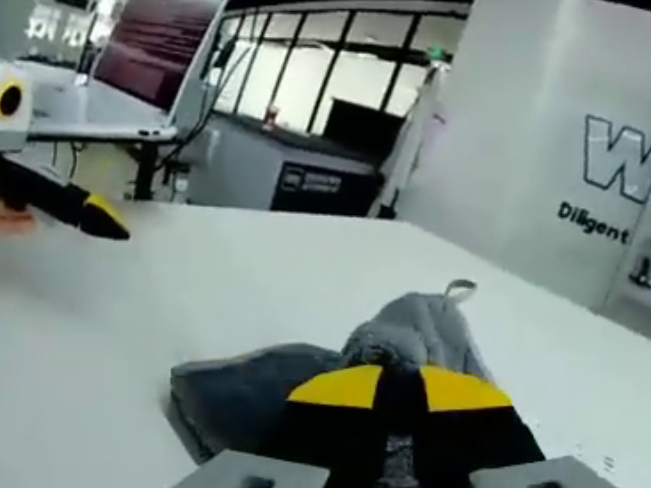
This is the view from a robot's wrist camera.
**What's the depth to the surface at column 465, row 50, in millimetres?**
2352mm.

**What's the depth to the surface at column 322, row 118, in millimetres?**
4309mm.

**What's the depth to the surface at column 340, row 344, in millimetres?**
397mm.

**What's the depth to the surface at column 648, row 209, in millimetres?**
1300mm.

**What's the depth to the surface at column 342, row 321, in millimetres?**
443mm.

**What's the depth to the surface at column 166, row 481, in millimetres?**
181mm.

